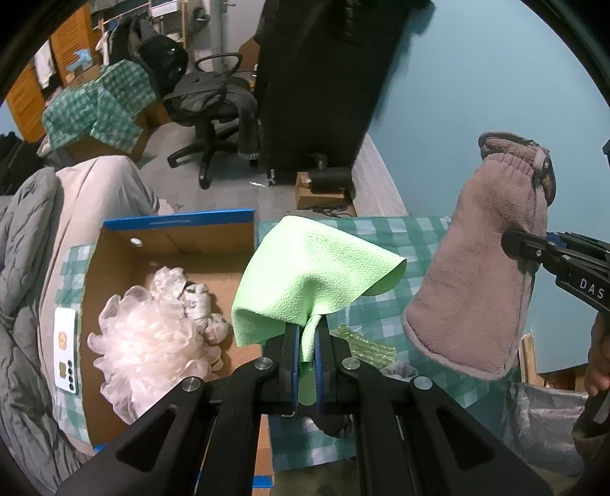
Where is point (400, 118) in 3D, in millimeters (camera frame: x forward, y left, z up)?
(708, -359, 514)

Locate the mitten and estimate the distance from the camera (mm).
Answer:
(484,275), 140 mm

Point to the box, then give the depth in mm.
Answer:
(175, 237), 286 mm

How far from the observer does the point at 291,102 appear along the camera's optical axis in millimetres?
788

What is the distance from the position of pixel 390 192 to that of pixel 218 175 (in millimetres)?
970

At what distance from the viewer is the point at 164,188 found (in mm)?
1202

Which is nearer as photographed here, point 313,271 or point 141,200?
point 313,271

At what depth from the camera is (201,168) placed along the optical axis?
1172 millimetres

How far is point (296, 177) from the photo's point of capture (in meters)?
1.247

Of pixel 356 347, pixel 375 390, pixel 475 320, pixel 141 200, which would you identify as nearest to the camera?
pixel 375 390

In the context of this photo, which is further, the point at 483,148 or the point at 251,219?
the point at 251,219

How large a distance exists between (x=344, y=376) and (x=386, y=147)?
38.65 inches

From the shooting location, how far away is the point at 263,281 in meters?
0.105

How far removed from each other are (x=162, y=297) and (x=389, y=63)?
103.0cm

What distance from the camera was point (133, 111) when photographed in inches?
41.23

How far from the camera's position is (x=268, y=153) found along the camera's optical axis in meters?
1.042

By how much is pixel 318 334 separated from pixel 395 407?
4.5 centimetres

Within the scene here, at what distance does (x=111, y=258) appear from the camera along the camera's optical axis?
249 mm

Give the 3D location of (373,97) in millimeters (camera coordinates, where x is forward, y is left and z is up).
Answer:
(801, -293, 676)

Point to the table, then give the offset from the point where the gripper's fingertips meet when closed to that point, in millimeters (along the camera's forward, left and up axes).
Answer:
(419, 237), offset (278, -221, 73)

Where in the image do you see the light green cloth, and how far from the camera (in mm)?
(305, 275), 102 mm
